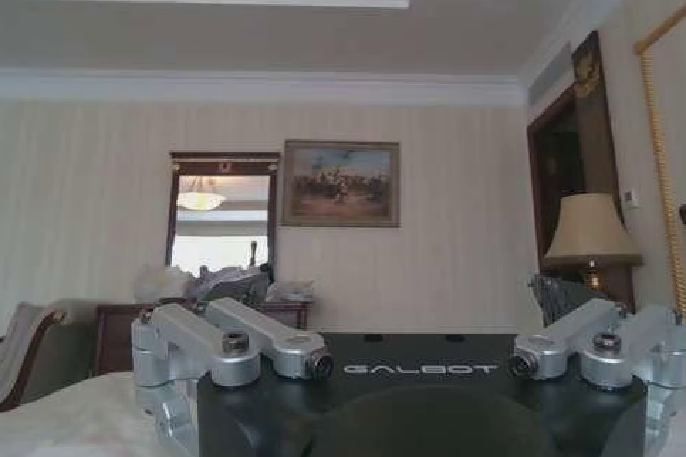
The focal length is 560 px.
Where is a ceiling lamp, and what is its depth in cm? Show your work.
Pixel: (202, 196)
Opposite edges: (182, 207), (215, 185)
Apparent size = √((215 - 182)² + (207 - 185)²) = 40 px
Physical size ≈ 26.0 cm
Depth = focal length · physical size / apparent size = 560 · 26.0 / 40 = 364.0 cm
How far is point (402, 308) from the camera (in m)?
3.71
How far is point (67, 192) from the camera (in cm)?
374.5
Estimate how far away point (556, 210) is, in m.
3.82
